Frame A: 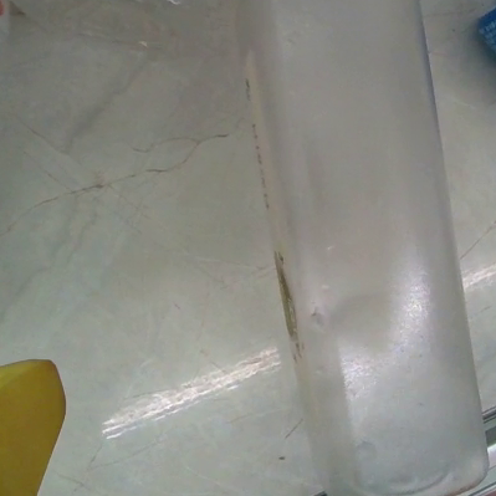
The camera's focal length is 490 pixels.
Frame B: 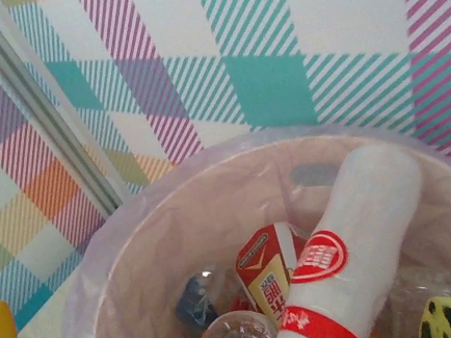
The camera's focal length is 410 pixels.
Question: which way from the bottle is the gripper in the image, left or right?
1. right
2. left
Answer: 2.

